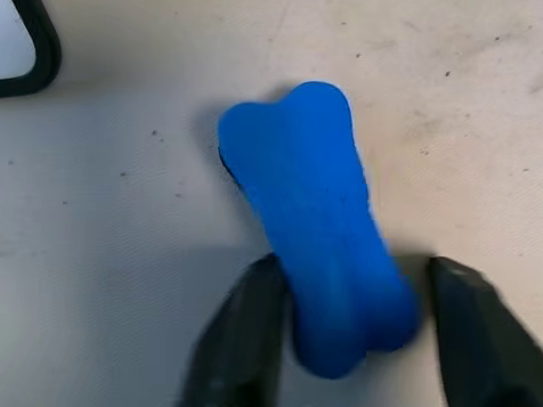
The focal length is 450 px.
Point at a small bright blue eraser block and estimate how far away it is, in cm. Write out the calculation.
Location: (288, 149)
Edge pixels: (275, 103), (364, 356)
Size in pixels = √((364 - 275)² + (356 - 103)²) = 268 px
Physical size ≈ 7.0 cm
Depth = focal length × physical size / size in pixels = 450 × 7.0 / 268 = 11.8 cm
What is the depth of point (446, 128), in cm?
13.3
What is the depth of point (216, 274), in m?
0.136
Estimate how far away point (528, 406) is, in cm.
7.3
